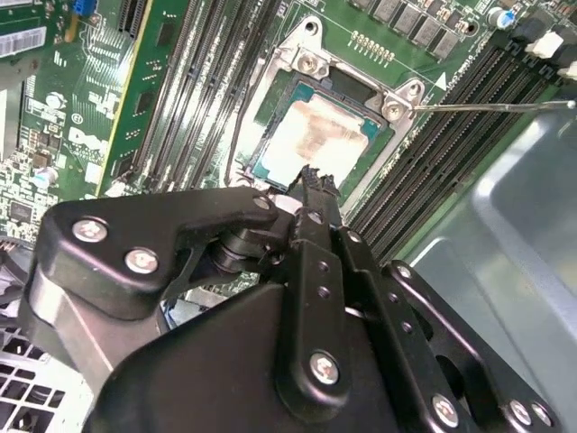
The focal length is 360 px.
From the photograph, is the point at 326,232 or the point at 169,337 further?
the point at 326,232

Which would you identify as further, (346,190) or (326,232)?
(346,190)

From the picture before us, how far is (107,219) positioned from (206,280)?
0.04 m

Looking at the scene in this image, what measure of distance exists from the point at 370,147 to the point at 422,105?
32 millimetres

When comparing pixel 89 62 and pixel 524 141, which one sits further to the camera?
pixel 524 141

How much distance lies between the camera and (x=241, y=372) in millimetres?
61

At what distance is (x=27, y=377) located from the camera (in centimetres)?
22.5

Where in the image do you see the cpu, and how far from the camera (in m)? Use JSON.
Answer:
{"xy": [315, 139], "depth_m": 0.173}

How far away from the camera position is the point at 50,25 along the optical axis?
128 millimetres

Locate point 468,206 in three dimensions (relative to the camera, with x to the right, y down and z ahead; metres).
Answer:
(0.101, -0.005, 0.197)

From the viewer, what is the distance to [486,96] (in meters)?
0.17

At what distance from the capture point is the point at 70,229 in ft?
0.22

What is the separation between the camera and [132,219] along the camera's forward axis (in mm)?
77

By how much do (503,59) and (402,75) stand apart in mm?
45

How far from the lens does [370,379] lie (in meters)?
0.07

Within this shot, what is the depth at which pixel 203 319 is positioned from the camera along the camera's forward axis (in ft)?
0.22

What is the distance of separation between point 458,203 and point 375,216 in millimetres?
47

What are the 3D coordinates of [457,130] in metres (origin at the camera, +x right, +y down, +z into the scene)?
(0.084, -0.042, 0.176)
